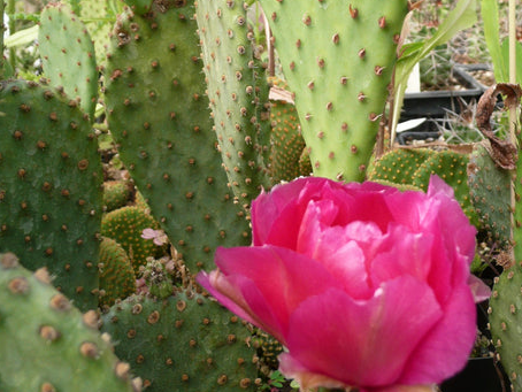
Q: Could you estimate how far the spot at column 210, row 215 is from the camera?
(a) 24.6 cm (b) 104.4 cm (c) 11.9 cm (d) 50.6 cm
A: d
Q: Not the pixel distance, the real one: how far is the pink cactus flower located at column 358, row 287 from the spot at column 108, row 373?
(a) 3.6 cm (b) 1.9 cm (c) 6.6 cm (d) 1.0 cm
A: c
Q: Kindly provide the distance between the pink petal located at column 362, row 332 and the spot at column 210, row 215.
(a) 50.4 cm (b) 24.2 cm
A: b
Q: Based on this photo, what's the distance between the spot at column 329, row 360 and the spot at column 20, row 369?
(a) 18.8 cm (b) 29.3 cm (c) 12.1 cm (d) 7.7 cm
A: d
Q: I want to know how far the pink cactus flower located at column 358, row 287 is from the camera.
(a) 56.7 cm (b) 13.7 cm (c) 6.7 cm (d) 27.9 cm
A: d
